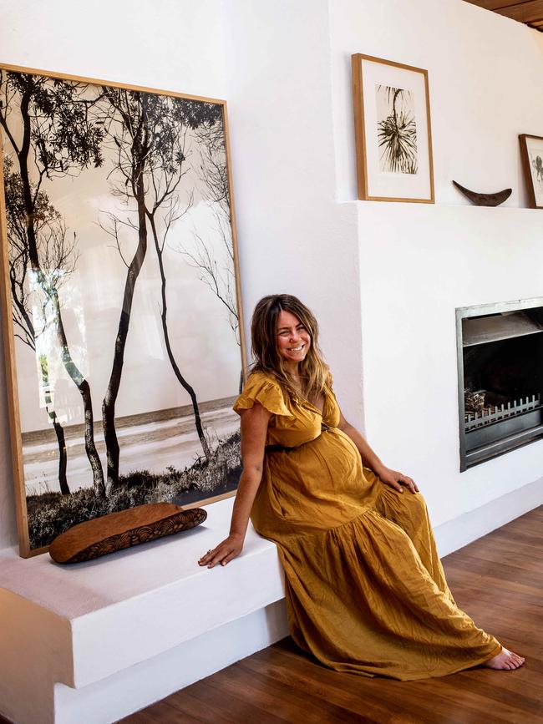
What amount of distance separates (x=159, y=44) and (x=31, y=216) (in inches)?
36.5

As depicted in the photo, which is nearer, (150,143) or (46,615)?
(46,615)

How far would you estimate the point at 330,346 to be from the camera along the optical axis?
3.18 m

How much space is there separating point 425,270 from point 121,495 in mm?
1527

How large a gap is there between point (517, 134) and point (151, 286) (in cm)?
215

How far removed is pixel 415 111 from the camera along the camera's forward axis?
3359mm

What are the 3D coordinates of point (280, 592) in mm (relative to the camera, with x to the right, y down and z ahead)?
(28, 748, 2652)

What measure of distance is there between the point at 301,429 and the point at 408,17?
186 centimetres

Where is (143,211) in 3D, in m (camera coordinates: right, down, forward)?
(-0.47, -0.55, 3.01)

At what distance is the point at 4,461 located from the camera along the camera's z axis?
265 centimetres

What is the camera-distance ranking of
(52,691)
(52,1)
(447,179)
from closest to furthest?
(52,691) < (52,1) < (447,179)

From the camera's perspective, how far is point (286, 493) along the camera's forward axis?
2.71 metres

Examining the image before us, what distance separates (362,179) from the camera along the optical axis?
10.2 ft

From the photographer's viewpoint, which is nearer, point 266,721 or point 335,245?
point 266,721

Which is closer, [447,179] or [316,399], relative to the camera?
[316,399]

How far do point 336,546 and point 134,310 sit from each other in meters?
1.11

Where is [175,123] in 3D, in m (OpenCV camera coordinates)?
(-0.37, -0.91, 3.12)

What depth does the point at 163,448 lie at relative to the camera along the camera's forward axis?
303 cm

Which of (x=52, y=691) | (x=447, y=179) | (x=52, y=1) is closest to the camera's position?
(x=52, y=691)

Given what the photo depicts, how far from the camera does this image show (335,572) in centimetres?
262

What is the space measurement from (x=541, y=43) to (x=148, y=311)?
2.69 m

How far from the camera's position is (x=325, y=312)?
10.4ft

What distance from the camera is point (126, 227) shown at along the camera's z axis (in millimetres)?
2955
